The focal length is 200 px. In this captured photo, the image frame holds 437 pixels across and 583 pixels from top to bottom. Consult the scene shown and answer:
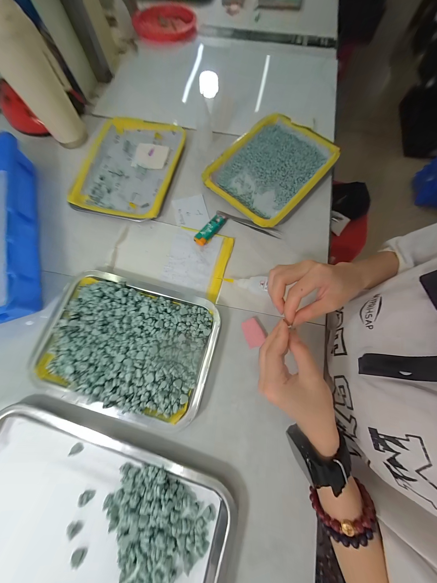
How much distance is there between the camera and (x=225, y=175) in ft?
1.348

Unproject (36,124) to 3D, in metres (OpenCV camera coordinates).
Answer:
(-0.418, -0.382, 0.449)

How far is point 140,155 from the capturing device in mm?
432

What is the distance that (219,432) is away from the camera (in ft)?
0.914

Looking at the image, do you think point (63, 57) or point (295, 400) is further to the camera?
point (63, 57)

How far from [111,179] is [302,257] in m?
0.424

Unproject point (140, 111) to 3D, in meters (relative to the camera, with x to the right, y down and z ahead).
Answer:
(-0.331, -0.760, 0.825)

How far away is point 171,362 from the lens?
288 millimetres

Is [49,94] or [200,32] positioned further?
[200,32]

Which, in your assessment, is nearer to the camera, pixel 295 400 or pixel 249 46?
pixel 295 400

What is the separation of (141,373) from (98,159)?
1.461ft

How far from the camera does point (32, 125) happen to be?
0.452 meters

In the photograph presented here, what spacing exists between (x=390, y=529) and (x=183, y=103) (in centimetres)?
123.9

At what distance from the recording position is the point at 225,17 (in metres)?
0.637

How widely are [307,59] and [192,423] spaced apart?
1.050 meters

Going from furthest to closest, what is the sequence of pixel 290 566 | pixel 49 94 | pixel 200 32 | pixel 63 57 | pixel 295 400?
pixel 200 32, pixel 63 57, pixel 49 94, pixel 290 566, pixel 295 400

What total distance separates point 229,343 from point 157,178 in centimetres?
36.9

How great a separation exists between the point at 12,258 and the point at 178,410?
34.3 centimetres

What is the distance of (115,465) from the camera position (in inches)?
10.47

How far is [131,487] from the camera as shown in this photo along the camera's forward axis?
24.9cm

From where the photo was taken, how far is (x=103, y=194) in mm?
403

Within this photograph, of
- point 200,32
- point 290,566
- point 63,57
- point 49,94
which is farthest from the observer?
point 200,32

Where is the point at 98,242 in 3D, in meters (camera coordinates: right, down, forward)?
(-0.229, -0.092, 0.371)
